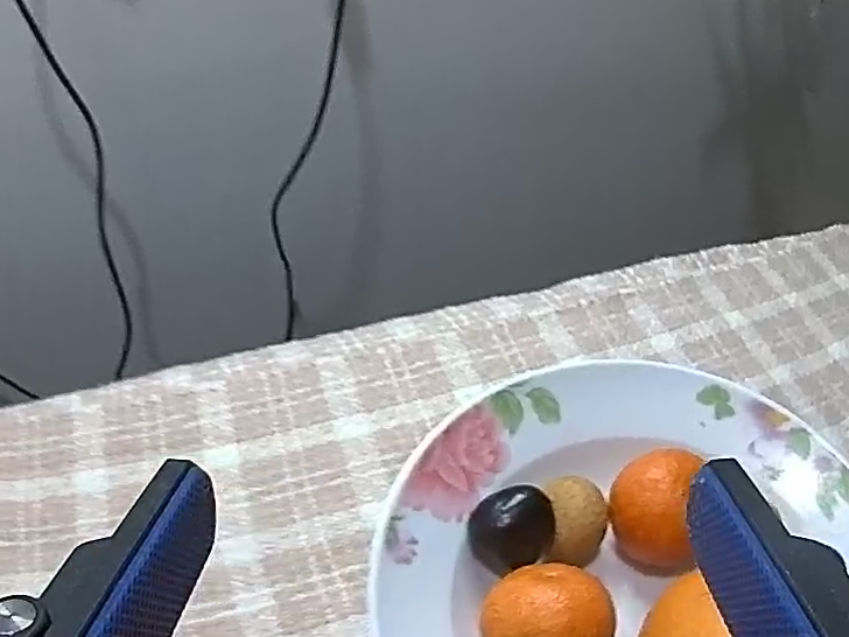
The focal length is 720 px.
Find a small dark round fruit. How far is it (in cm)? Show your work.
Pixel: (513, 524)
Edge pixels: (469, 543), (553, 513)
Size in the image = √((553 − 469)² + (543 − 513)²) = 89 px
Real size ≈ 2.6 cm
Distance = focal length × real size / size in the image = 720 × 2.6 / 89 = 21.0 cm
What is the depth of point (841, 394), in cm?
30.3
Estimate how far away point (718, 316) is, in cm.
33.5
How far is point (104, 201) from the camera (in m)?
0.39
